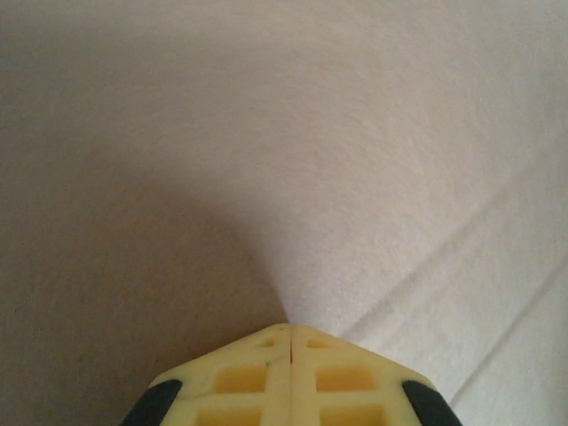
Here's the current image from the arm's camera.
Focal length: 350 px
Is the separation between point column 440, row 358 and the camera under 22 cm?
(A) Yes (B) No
(A)
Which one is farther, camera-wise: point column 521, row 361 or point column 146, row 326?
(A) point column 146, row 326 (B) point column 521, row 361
(B)
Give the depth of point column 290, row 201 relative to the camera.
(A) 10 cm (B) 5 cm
(A)
